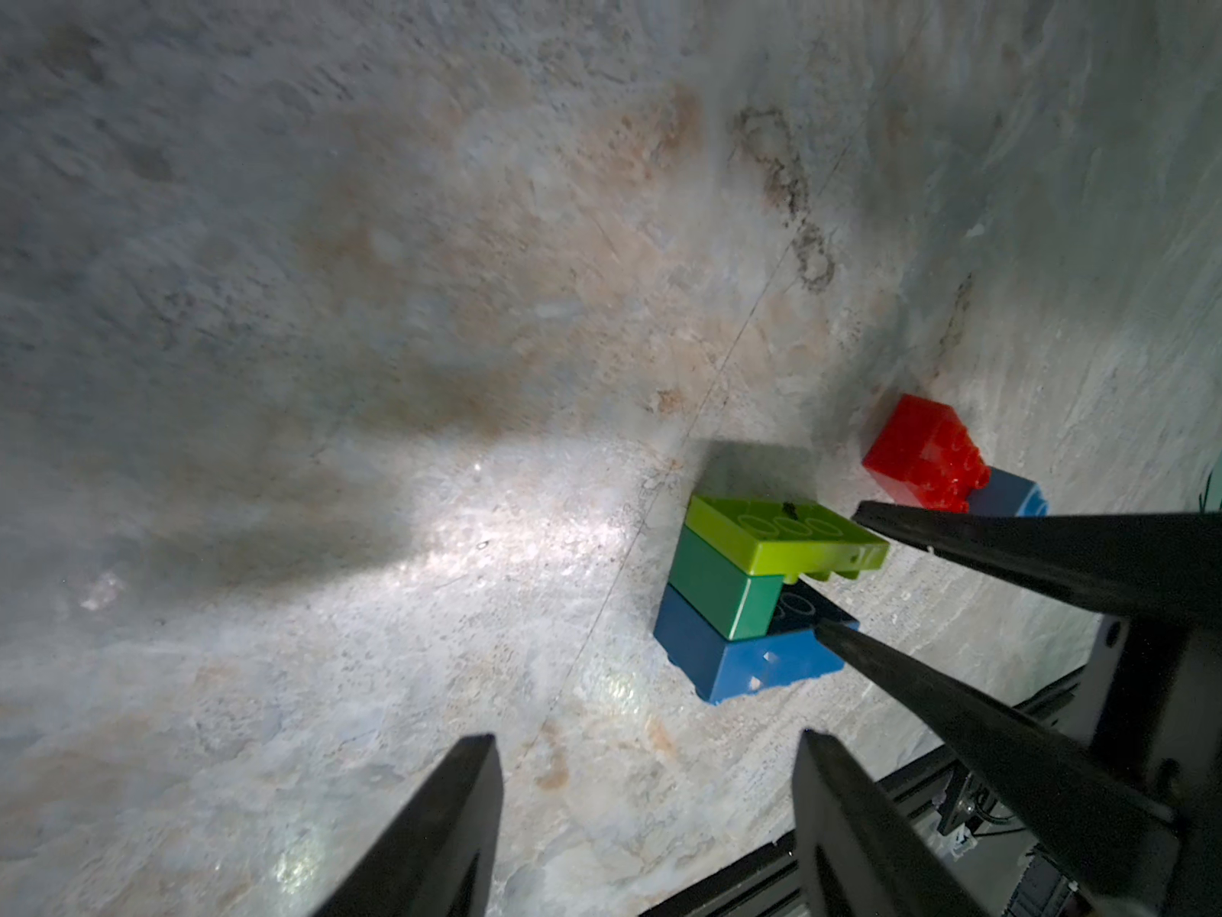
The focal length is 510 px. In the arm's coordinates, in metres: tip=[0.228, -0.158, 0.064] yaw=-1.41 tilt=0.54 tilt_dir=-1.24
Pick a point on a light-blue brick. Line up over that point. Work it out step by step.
Light-blue brick: pixel (1019, 497)
Going straight down, the gripper lands at: (536, 587)
Gap right in the picture: about 0.182 m
Gap up in the picture: about -0.002 m
Picture right, in the arm's axes = (cos(yaw), sin(yaw)) = (cos(-1.41), sin(-1.41)) = (0.160, -0.987)
Picture up, in the arm's axes = (-sin(yaw), cos(yaw)) = (0.987, 0.160)
Move = gap right * picture right + gap up * picture up = 0.182 * (0.160, -0.987) + (-0.002) * (0.987, 0.160) = (0.027, -0.180) m
Goal = tip + move = (0.228, -0.158) + (0.027, -0.180) = (0.255, -0.338) m
Length of the move = sqrt(0.027^2 + (-0.180)^2) = 0.182 m
Already lined up (within 0.02 m)? 0.182 >= 0.02, so no
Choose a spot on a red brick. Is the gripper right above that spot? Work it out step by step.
Red brick: pixel (920, 451)
Going straight down, the gripper lands at: (536, 587)
Gap right in the picture: about 0.142 m
Gap up in the picture: about 0.018 m
Picture right, in the arm's axes = (cos(yaw), sin(yaw)) = (cos(-1.41), sin(-1.41)) = (0.160, -0.987)
Picture up, in the arm's axes = (-sin(yaw), cos(yaw)) = (0.987, 0.160)
Move = gap right * picture right + gap up * picture up = 0.142 * (0.160, -0.987) + 0.018 * (0.987, 0.160) = (0.040, -0.137) m
Goal = tip + move = (0.228, -0.158) + (0.040, -0.137) = (0.268, -0.295) m
Length of the move = sqrt(0.040^2 + (-0.137)^2) = 0.143 m
Lined up (within 0.02 m)? 0.143 >= 0.02, so no
